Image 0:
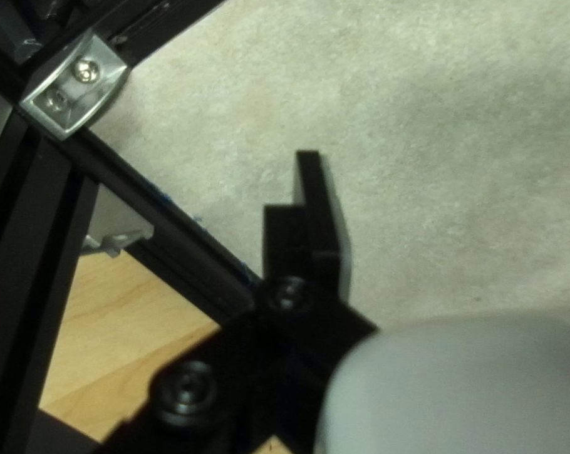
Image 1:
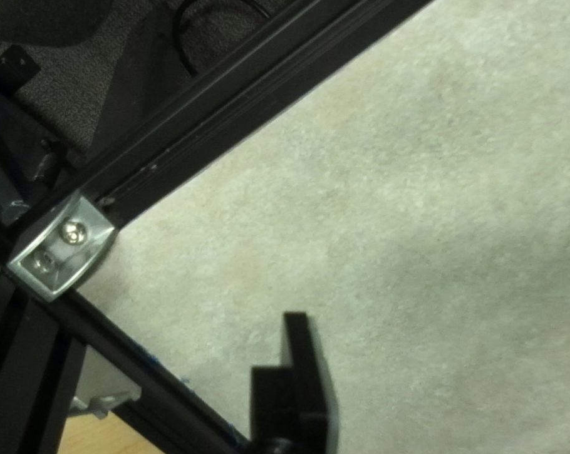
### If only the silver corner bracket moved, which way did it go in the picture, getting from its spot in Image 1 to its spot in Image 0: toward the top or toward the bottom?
Toward the top.

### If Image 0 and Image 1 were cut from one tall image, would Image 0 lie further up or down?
Down.

